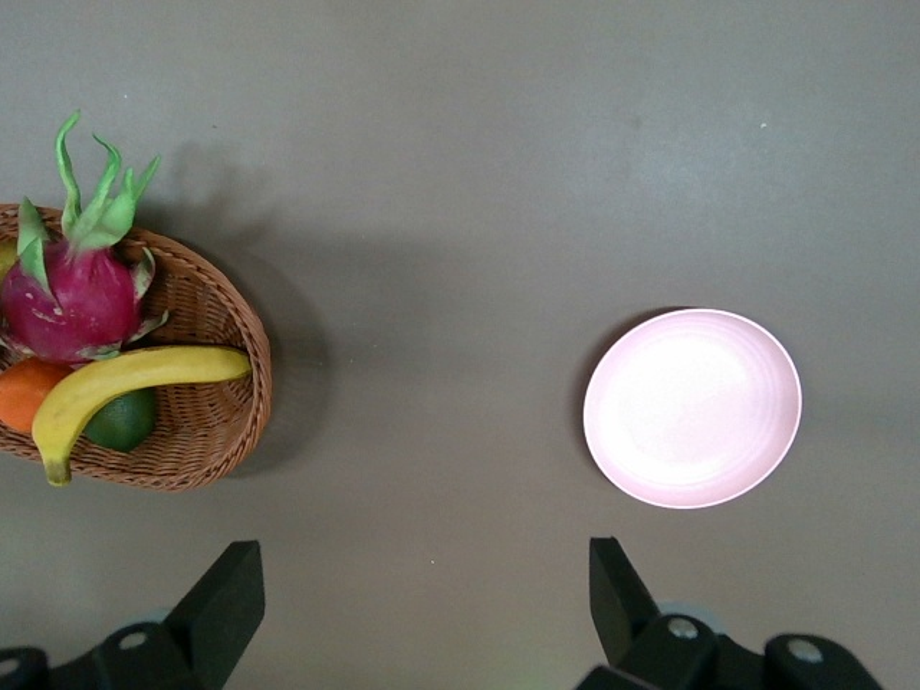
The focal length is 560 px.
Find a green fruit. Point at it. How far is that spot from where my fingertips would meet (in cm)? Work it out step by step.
Where the fingertips would meet: pixel (426, 549), depth ≈ 16.4 cm
Green fruit: pixel (120, 427), depth ≈ 50.4 cm
Ahead = object depth − fingertip depth = 50.4 − 16.4 = 34.0 cm
Right of the fingertips ≈ -30.3 cm
Down from the fingertips ≈ 1.4 cm
Total distance = √(ahead² + right² + down²) = √(34.0² + (-30.3)² + 1.4²) = 45.6 cm
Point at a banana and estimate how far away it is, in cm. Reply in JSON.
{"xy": [72, 403], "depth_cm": 46.1}
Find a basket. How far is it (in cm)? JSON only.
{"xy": [209, 423], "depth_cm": 55.9}
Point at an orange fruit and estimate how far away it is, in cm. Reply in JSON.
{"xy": [30, 380], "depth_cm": 49.3}
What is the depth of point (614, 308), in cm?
51.4
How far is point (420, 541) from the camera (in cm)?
59.4
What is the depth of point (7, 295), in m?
0.426
